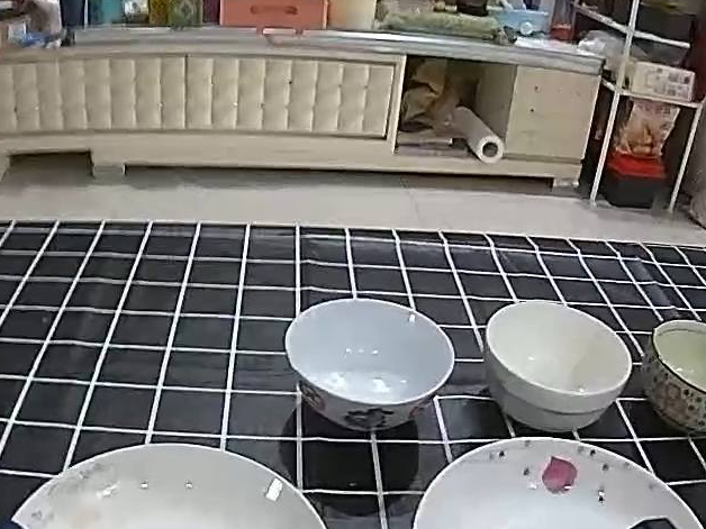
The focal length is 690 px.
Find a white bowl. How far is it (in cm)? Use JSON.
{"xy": [369, 361], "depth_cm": 49.3}
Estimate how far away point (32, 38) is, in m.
1.523
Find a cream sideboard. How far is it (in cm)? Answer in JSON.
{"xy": [132, 98], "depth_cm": 166.5}
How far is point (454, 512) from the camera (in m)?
0.382
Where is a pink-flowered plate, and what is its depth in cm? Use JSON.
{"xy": [519, 528], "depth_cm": 39.2}
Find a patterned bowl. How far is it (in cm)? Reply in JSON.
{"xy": [688, 397], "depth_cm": 44.3}
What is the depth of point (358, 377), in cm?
48.7
